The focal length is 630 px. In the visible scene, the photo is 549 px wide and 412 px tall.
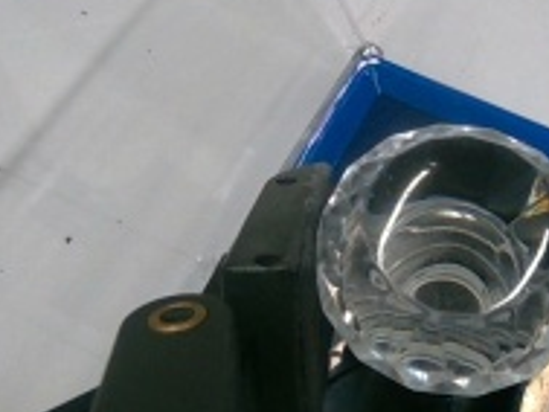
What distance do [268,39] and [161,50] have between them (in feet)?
0.101

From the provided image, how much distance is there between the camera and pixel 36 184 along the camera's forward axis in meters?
0.183

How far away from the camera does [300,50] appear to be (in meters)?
0.187

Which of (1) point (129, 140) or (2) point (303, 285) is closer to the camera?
(2) point (303, 285)

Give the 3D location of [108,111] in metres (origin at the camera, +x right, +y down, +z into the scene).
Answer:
(-0.044, -0.025, 0.190)

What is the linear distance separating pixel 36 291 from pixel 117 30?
8.0cm

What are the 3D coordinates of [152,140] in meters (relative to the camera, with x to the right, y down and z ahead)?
(-0.031, -0.017, 0.183)

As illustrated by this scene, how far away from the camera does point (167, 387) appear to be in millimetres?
69

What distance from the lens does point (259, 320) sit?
0.274 ft

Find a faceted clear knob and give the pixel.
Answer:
[431,221]

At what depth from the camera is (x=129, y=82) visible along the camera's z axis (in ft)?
0.632

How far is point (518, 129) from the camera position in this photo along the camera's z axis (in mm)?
147

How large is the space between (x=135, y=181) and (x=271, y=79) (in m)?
0.046

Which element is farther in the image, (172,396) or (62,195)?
(62,195)

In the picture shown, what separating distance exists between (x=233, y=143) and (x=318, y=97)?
26 millimetres

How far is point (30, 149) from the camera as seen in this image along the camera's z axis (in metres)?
0.188

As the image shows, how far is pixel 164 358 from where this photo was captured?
74mm

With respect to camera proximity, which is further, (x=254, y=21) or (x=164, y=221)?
(x=254, y=21)
